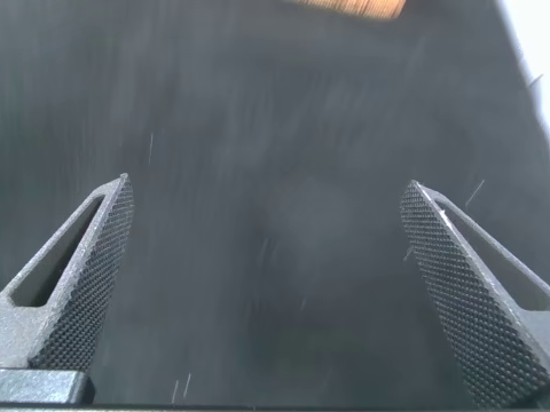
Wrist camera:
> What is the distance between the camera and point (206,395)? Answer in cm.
~17.5 centimeters
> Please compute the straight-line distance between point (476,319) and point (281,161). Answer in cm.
~17.1 centimeters
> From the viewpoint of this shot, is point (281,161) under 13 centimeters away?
No
